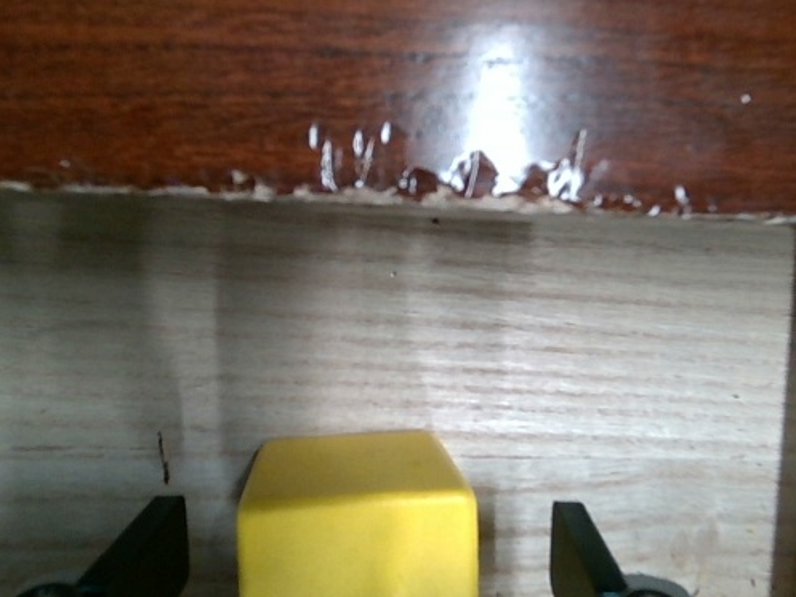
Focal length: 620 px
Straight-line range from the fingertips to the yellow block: 4.0 centimeters.
